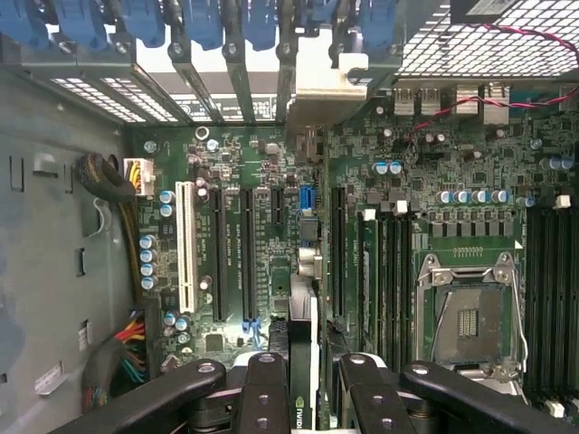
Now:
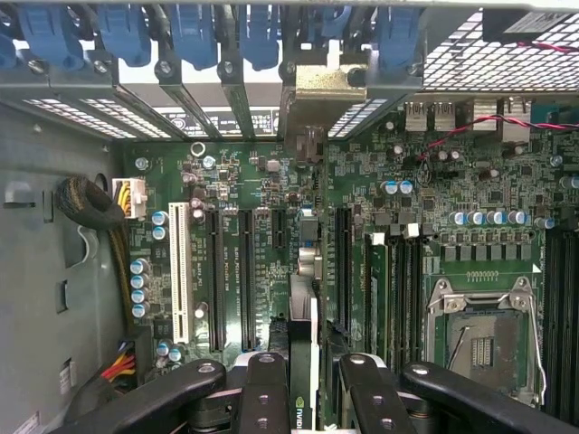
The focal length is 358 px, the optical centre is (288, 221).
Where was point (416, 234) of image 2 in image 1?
[405, 210]
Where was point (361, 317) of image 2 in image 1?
[354, 290]
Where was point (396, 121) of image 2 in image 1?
[386, 106]
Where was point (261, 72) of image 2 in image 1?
[260, 53]
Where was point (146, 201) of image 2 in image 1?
[154, 181]
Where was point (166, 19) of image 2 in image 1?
[178, 6]
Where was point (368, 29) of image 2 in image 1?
[353, 14]
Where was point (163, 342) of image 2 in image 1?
[170, 313]
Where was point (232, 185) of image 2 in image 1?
[233, 167]
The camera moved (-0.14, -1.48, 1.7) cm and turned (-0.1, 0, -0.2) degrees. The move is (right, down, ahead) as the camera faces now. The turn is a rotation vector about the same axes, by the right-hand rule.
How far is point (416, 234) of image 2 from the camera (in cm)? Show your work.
In image 1: (405, 210)
Lens distortion: small
With the camera's turn undone = (405, 210) rotated by (0.1, 0, 0.2) degrees = (405, 210)
Parallax in y = 210 − 234 = -24 px
Pixels from centre = 210 − 221 = -11 px
Depth = (focal length × move down − pixels from centre × move ahead) ÷ parallax = (358 × (-1.48) − (-11) × 1.7) ÷ (-24) = (-529.84 − (-18.7)) ÷ (-24) = -511.14 ÷ (-24) = 21.3 cm
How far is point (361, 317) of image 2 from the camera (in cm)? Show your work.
In image 1: (354, 290)
Lens distortion: small
With the camera's turn undone = (354, 290) rotated by (0.1, 0, 0.2) degrees = (354, 290)
Parallax in y = 290 − 317 = -27 px
Pixels from centre = 290 − 221 = 69 px
Depth = (focal length × move down − pixels from centre × move ahead) ÷ parallax = (358 × (-1.48) − 69 × 1.7) ÷ (-27) = (-529.84 − 117.3) ÷ (-27) = -647.14 ÷ (-27) = 24.0 cm
